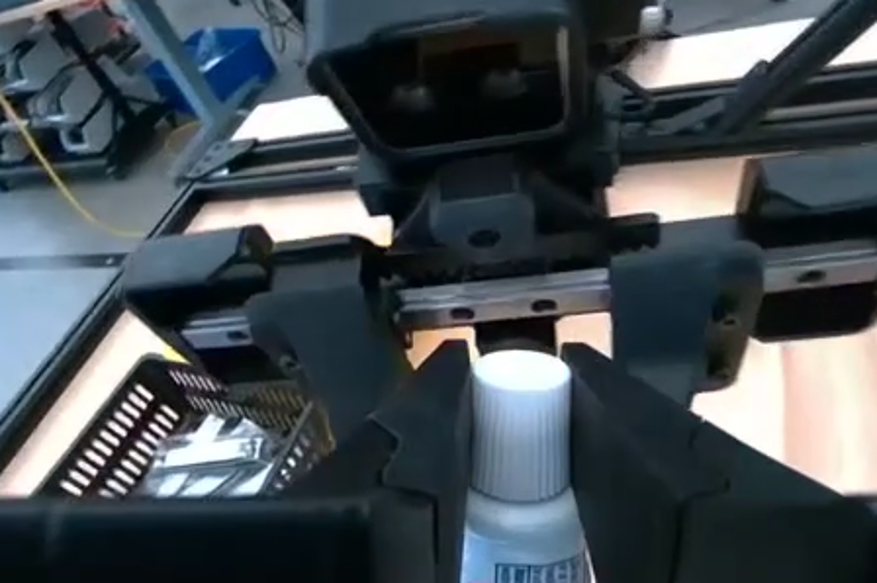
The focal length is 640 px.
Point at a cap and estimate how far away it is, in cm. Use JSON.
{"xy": [521, 378], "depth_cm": 9.2}
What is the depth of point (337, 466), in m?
0.065
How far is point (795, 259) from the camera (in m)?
0.133
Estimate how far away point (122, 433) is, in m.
0.404
